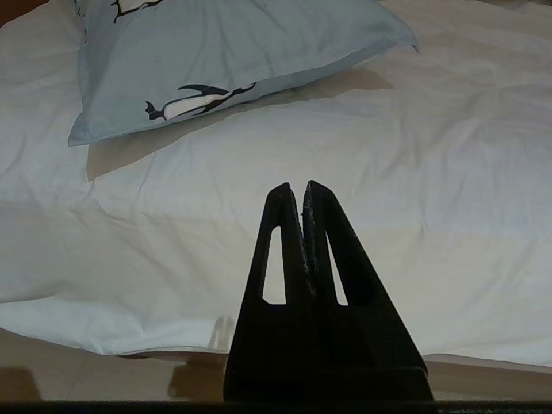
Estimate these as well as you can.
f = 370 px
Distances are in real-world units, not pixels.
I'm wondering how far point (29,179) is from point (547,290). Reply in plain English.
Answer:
The distance is about 56.1 centimetres.
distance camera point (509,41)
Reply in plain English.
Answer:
That's 63.8 centimetres.
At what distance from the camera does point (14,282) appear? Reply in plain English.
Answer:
Roughly 47.7 centimetres from the viewpoint.
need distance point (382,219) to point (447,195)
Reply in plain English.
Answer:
The distance is about 7.2 centimetres.
